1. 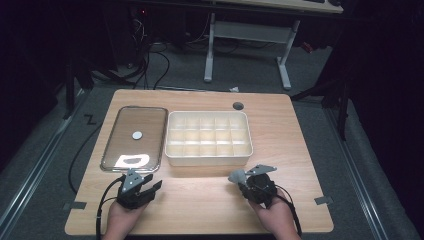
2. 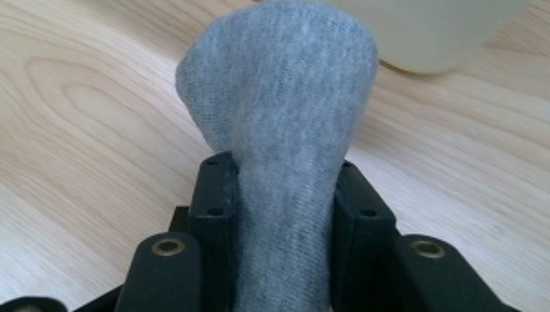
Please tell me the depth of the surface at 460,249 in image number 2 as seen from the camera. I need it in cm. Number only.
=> 15.0
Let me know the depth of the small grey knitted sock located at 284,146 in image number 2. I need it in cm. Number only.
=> 8.3
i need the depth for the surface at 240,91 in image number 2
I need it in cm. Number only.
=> 8.9
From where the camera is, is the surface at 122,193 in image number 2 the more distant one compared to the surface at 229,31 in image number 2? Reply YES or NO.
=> YES
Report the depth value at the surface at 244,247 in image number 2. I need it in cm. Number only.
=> 8.5
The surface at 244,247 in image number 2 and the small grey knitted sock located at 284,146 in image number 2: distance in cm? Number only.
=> 2.4
